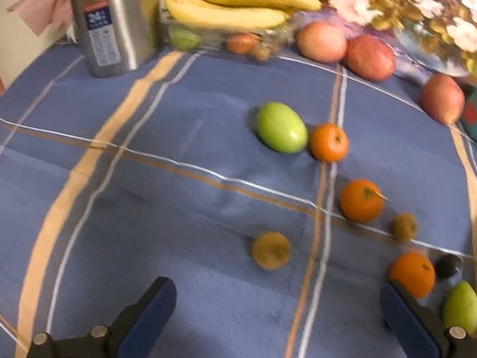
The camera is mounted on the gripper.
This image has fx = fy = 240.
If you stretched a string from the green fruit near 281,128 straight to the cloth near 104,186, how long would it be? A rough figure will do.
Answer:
7 in
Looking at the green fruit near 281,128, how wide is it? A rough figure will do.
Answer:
2 in
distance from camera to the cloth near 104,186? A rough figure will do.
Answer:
7 in
